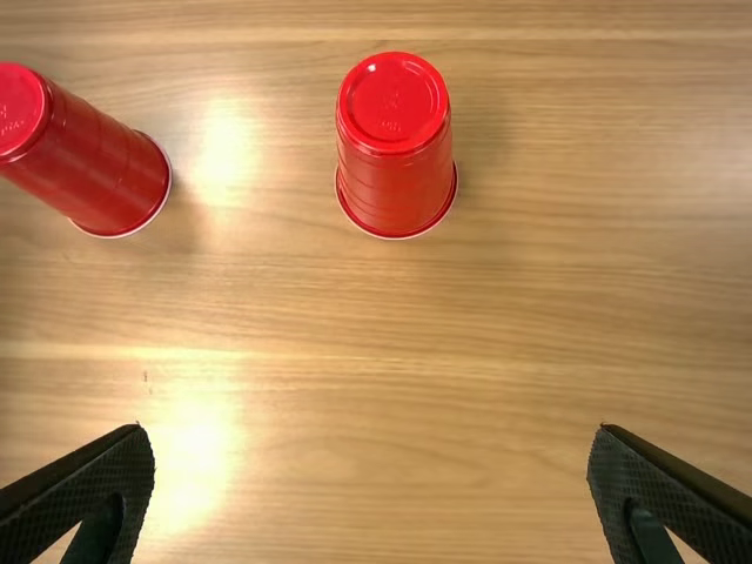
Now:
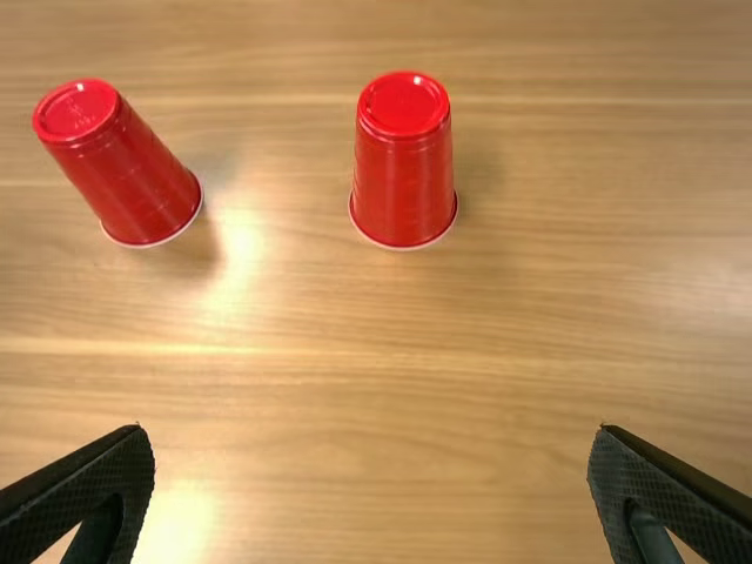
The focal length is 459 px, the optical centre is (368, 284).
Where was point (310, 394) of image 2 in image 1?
[303, 400]
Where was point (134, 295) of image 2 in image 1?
[113, 293]
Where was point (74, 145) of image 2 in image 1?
[13, 158]
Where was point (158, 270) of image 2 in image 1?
[134, 265]
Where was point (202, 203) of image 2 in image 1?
[172, 180]
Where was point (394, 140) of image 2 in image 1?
[380, 155]
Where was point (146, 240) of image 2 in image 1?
[118, 230]
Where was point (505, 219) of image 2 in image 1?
[510, 199]
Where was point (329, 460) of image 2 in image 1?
[324, 464]
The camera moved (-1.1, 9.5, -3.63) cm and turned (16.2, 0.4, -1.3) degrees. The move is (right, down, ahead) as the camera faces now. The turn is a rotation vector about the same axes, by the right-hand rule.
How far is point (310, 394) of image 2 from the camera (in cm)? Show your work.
Match in image 1: (303, 400)
Lens distortion: small
With the camera's turn undone = (303, 400) rotated by (-16.2, -0.4, 1.3) degrees = (287, 551)
Disparity in y = 551 - 394 = 157 px
Pixels from centre = 551 - 284 = 267 px
Depth = (focal length × move down - pixels from centre × move ahead) / disparity = (459 × 9.5 - 267 × (-3.63)) / 157 = (4360.5 - (-969.21)) / 157 = 5329.71 / 157 = 33.9 cm
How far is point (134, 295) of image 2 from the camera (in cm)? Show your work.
Match in image 1: (113, 293)
Lens distortion: small
With the camera's turn undone = (113, 293) rotated by (-16.2, -0.4, 1.3) degrees = (95, 421)
Disparity in y = 421 - 295 = 126 px
Pixels from centre = 421 - 284 = 137 px
Depth = (focal length × move down - pixels from centre × move ahead) / disparity = (459 × 9.5 - 137 × (-3.63)) / 126 = (4360.5 - (-497.31)) / 126 = 4857.81 / 126 = 38.6 cm
